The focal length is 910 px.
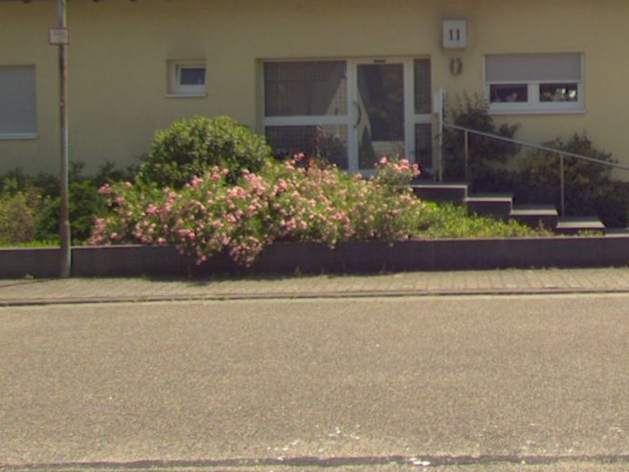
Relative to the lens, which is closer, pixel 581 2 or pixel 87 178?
pixel 581 2

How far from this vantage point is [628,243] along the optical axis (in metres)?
11.0

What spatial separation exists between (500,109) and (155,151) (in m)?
5.80

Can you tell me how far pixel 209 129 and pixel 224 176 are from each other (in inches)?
42.5

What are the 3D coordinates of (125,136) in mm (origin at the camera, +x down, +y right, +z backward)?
(-1644, -3085, -16112)

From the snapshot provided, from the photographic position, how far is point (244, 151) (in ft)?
42.6

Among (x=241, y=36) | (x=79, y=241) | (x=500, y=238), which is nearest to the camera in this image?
(x=500, y=238)

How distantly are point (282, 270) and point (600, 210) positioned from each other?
16.1 ft

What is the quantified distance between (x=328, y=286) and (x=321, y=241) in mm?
1346

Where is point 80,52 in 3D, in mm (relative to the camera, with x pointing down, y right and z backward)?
(-3004, -3817, -16116)

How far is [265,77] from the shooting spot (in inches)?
627

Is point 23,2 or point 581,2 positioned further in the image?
point 23,2

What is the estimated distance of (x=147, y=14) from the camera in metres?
15.8

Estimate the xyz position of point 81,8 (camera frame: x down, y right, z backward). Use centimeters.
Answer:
(-374, -383, -1611)

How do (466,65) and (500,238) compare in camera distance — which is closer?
(500,238)

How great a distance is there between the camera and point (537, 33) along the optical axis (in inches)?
563

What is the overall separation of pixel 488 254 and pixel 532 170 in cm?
369

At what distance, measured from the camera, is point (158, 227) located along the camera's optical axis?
12.0m

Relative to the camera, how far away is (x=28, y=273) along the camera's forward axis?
470 inches

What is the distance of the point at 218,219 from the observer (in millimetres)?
11032

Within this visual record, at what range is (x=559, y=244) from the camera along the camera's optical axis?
36.4 ft

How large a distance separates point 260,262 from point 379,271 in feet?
4.81

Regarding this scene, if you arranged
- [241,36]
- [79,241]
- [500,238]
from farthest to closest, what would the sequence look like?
1. [241,36]
2. [79,241]
3. [500,238]
